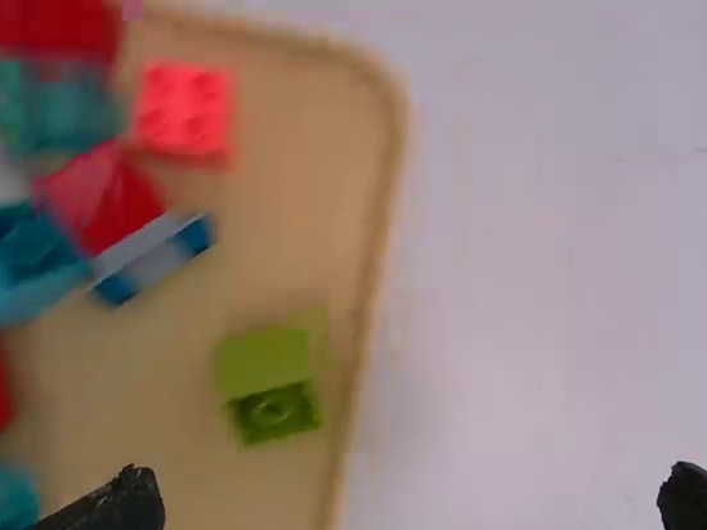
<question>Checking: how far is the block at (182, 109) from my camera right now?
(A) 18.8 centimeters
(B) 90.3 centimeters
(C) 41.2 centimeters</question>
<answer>(A)</answer>
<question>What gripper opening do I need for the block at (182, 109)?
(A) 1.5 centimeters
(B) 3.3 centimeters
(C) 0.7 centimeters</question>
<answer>(B)</answer>
